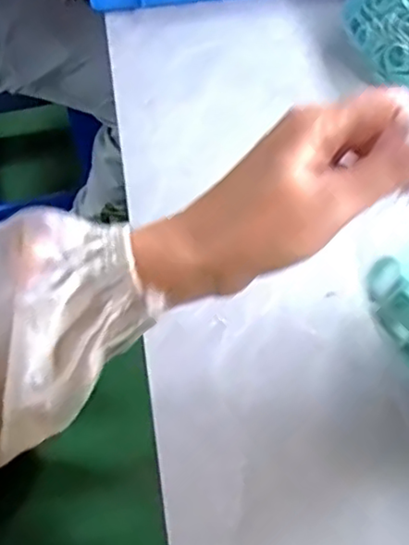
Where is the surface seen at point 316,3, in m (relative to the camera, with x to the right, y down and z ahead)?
(0.132, -0.316, 0.722)

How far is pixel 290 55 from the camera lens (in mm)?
657

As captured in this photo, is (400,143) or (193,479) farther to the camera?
(193,479)

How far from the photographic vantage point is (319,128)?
0.29 m

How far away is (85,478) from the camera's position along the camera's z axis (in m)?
1.16

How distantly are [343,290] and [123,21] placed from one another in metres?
0.41

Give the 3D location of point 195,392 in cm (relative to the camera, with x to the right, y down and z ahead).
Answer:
(-0.6, 7.8, 43.5)

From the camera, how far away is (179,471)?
402 mm

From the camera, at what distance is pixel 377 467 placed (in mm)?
406

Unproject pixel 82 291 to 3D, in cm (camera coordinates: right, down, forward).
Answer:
(-5.3, 0.8, 28.6)

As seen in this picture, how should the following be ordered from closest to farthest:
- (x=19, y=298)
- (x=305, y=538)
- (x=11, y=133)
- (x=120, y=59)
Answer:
(x=19, y=298) < (x=305, y=538) < (x=120, y=59) < (x=11, y=133)

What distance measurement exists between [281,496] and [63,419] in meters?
0.16

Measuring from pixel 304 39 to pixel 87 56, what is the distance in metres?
0.37

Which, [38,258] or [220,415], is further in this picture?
[220,415]

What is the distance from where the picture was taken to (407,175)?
29.2 centimetres

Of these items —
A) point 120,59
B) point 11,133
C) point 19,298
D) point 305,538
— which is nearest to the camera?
point 19,298

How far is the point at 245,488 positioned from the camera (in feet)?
1.31

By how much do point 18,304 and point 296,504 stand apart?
0.722ft

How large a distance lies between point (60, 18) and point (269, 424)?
28.18 inches

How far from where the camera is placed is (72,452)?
116.8 cm

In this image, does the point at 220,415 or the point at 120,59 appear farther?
the point at 120,59

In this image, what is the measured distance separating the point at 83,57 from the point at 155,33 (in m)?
0.26

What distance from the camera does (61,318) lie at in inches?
11.14
